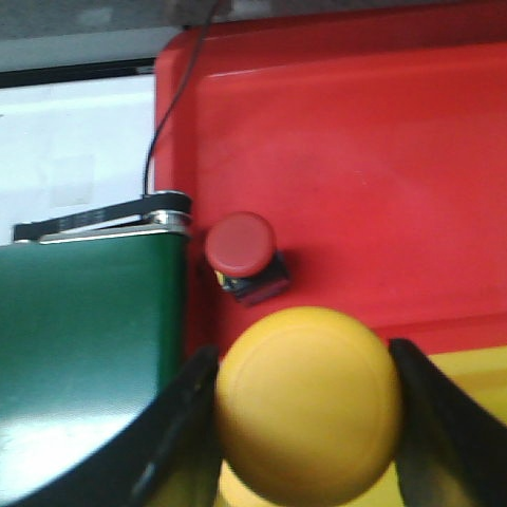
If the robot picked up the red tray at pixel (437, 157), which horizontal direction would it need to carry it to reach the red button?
left
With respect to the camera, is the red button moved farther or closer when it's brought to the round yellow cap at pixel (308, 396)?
closer
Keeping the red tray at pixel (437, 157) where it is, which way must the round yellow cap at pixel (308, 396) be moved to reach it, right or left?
right
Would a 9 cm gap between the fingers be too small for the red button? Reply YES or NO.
NO
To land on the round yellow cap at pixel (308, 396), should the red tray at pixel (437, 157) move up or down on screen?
down
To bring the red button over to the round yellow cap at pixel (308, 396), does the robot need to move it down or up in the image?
down
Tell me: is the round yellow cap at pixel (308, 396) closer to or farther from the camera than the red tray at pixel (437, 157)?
closer
